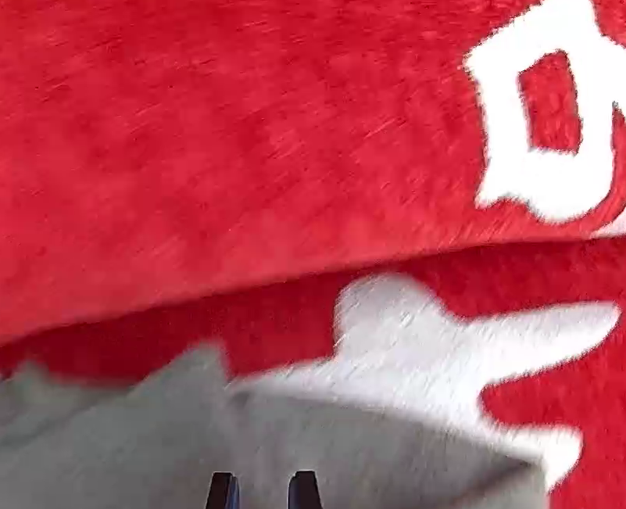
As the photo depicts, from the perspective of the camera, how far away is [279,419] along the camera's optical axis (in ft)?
0.54

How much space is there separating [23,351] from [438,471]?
193 millimetres

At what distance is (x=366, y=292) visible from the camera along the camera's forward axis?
0.19 metres

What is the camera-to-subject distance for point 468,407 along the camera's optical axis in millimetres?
160

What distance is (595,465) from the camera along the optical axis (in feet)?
0.47

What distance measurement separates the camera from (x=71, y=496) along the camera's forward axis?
6.05 inches

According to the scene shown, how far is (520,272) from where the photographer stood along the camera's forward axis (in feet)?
0.62

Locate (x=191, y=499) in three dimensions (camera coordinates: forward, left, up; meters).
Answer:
(0.146, 0.042, -0.084)

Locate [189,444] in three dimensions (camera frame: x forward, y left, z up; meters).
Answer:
(0.160, 0.045, -0.068)

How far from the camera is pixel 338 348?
179 millimetres

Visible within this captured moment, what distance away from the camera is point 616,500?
0.13 metres

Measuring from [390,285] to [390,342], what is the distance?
0.081 ft

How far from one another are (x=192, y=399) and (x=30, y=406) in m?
0.08

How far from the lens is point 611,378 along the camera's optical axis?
16.0cm

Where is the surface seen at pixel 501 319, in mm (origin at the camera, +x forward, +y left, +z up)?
(178, -75, -23)

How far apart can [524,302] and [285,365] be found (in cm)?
10.0

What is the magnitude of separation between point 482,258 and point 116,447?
0.547 ft

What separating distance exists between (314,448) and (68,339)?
0.12 m
